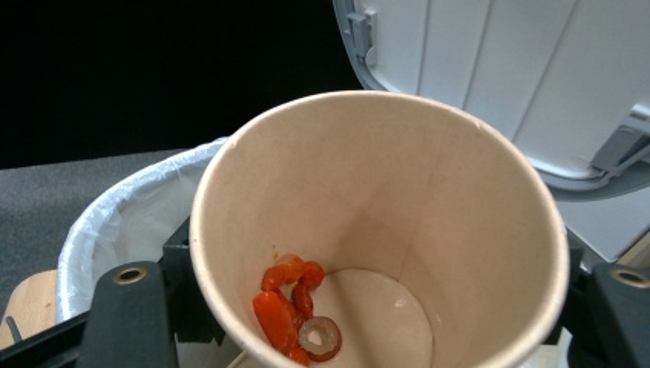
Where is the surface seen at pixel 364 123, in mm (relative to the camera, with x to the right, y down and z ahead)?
(12, -19, 103)

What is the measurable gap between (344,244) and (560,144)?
0.115 metres

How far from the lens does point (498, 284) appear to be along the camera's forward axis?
0.083 metres

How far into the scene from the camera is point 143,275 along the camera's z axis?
0.212 feet

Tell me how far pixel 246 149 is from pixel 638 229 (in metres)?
1.575

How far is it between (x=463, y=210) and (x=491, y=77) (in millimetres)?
104

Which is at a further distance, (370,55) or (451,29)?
(370,55)

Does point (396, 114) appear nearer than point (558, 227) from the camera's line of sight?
No

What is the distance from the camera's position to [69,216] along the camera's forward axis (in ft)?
3.636

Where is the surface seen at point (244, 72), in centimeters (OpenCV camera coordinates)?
(-21.7, -30.3, 90.7)

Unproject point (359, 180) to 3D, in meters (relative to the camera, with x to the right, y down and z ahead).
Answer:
(0.013, -0.001, 0.123)

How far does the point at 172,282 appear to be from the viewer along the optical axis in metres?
0.070

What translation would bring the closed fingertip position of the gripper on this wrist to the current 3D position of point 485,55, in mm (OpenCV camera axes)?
(70, -69, 50)

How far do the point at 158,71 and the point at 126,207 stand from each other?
82.8 centimetres

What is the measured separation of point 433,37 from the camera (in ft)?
0.587

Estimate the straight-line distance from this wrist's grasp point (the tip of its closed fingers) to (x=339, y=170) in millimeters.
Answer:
13

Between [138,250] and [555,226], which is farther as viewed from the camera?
[138,250]

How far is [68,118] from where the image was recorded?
3.021 feet

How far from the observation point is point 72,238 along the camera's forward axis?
13.6cm

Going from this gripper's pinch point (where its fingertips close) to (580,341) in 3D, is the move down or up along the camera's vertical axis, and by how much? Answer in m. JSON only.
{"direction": "down", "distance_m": 0.024}

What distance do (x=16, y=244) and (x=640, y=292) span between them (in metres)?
1.383

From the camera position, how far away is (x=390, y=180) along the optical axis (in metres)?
0.119

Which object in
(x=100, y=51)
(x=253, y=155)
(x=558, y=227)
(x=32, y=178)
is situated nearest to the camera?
(x=558, y=227)

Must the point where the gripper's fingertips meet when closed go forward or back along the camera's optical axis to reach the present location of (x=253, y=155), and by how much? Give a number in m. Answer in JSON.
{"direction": "back", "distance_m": 0.022}

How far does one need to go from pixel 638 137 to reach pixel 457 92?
0.084m

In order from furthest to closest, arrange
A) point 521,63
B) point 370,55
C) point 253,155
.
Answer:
point 370,55
point 521,63
point 253,155

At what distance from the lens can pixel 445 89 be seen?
194 mm
